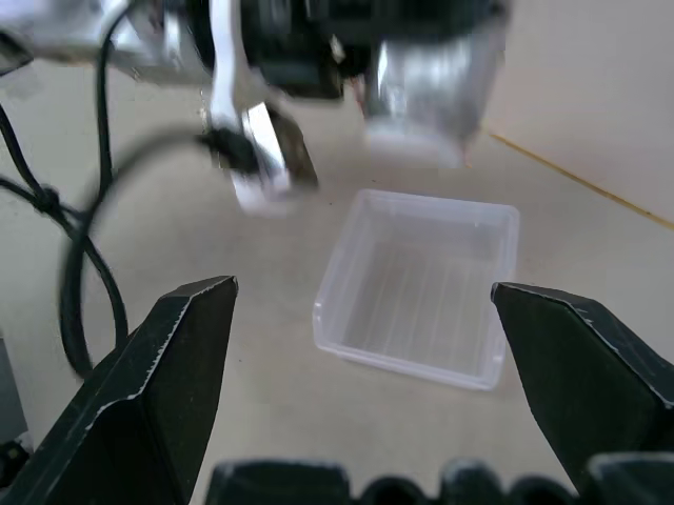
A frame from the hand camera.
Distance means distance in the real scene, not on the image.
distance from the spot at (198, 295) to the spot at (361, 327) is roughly 20.0 centimeters
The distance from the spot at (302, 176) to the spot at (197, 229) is 18.5 centimeters.
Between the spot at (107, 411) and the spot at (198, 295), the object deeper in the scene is the spot at (198, 295).
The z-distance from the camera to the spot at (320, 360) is 25.9 centimeters.
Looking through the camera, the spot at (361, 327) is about 26.9 centimeters away.
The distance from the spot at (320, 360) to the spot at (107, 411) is 21.0 centimeters.
